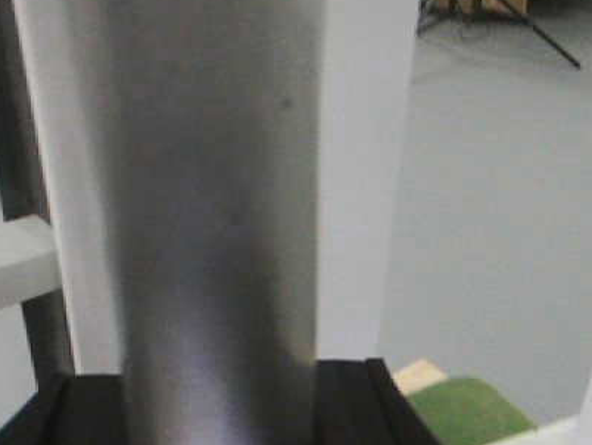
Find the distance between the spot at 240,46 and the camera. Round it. Roughly 0.07 metres
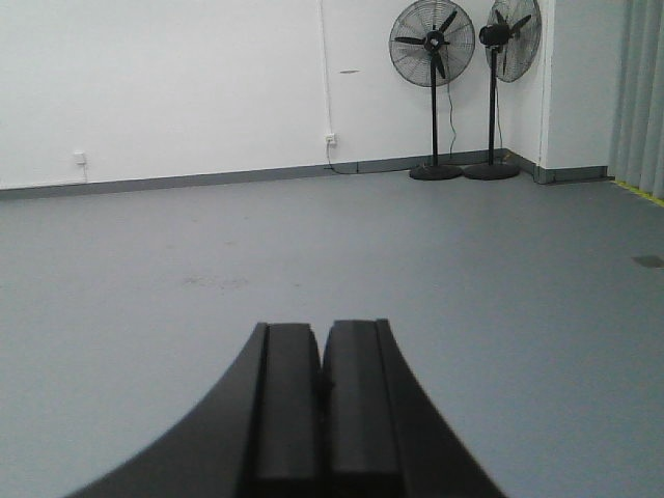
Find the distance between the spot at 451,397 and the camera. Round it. Roughly 1.44 metres
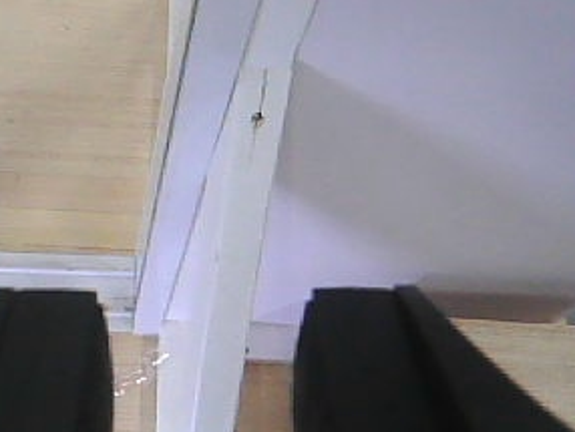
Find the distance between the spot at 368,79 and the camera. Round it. Roughly 0.56 metres
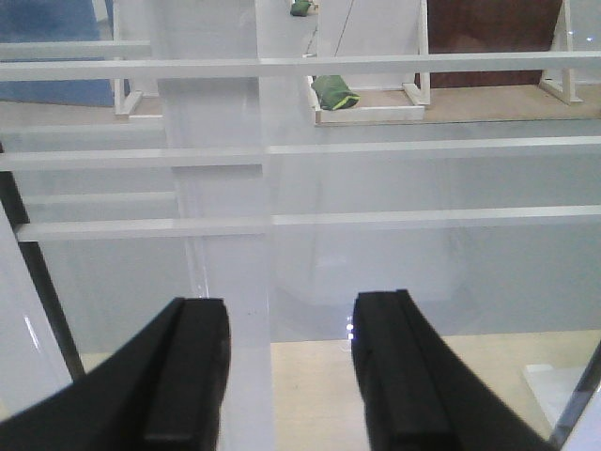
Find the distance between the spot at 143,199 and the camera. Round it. Roughly 0.42 metres
